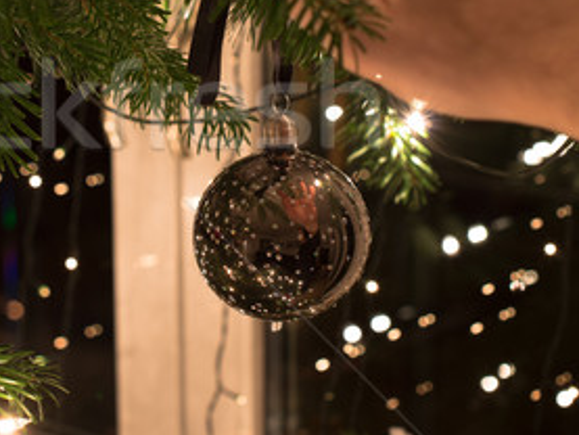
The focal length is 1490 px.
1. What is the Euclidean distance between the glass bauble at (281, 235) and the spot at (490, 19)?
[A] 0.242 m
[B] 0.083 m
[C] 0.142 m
C
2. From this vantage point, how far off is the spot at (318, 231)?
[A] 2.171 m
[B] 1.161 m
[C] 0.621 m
C
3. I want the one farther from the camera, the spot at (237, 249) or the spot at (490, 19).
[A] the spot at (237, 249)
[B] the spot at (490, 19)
A
